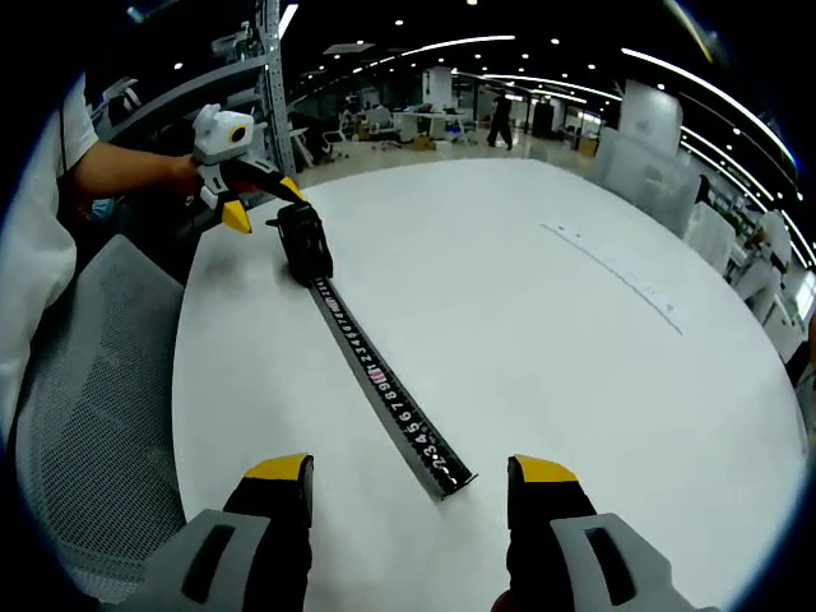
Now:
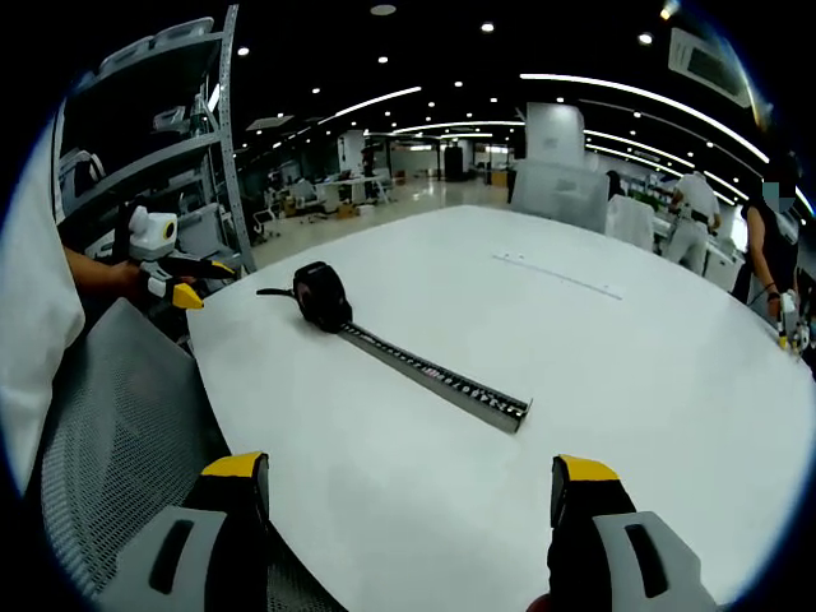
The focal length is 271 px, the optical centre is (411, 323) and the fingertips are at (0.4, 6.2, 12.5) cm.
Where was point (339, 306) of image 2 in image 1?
[319, 256]
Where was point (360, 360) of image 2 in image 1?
[314, 329]
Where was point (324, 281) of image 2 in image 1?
[305, 228]
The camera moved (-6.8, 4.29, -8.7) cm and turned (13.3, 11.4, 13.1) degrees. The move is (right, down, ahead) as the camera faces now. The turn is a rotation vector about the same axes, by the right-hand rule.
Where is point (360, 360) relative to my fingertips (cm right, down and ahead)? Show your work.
Match in image 1: (314, 329)
Lens distortion: small
Corrected for the turn = (314, 329) rotated by (-13.3, -11.4, -13.1) degrees = (254, 429)
Disparity in x = 254 - 360 = -106 px
Pixels from centre = 254 - 411 = -157 px
Depth = (focal length · move right - pixels from centre · move ahead) / disparity = (271 · (-6.8) - (-157) · (-8.7)) / (-106) = (-1842.8 - 1365.9) / (-106) = -3208.7 / (-106) = 30.3 cm
Right of the camera = (x - centre x) · depth / focal length = (360 - 411) · 30.3 / 271 = -5.7 cm
Down from the camera = (y - centre y) · depth / focal length = (360 - 323) · 30.3 / 271 = 4.1 cm
Offset = (right, down, depth) - fingertips = (-5.7, 4.1, 30.3) - (0.4, 6.2, 12.5) = (-6.1, -2.1, 17.8) cm
Would the fingertips close on that exact spot? no
